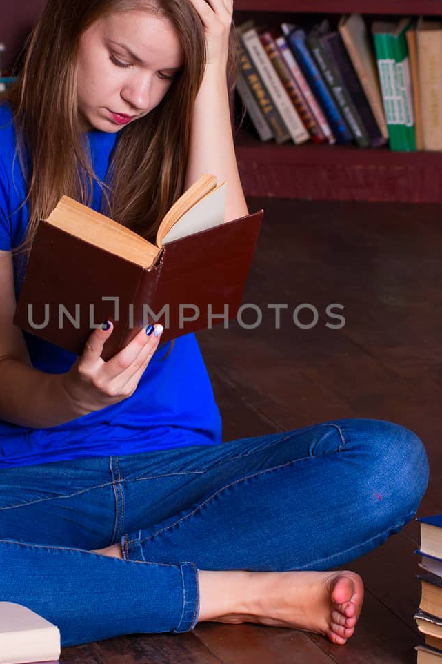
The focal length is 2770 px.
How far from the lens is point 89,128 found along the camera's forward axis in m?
3.31

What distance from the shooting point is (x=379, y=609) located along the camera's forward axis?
3.36 meters

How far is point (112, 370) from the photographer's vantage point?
9.31 ft

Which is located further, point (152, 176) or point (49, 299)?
point (152, 176)

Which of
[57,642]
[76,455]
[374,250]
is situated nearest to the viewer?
[57,642]

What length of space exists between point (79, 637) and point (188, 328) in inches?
15.4

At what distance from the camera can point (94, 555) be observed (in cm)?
306

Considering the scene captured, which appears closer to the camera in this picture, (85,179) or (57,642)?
(57,642)

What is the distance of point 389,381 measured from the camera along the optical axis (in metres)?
4.90

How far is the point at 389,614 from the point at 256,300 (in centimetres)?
243

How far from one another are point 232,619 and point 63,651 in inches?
8.8

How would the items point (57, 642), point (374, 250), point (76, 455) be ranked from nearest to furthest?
1. point (57, 642)
2. point (76, 455)
3. point (374, 250)

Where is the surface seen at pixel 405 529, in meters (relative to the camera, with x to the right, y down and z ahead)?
(0.25, 0.27, 3.83)

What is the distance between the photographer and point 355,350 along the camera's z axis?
520 cm

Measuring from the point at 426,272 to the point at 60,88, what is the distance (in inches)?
118

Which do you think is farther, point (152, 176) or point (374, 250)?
point (374, 250)

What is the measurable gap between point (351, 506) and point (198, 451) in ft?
0.85

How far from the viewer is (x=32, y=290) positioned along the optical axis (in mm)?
2822

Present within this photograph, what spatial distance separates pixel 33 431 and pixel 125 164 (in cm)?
35

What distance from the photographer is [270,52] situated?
23.2 ft

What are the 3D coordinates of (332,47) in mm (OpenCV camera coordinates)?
(282, -720, 7039)

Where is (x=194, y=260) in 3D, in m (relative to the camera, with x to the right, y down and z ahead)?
(-0.03, -0.07, 2.82)

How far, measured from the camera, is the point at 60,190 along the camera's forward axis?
322cm
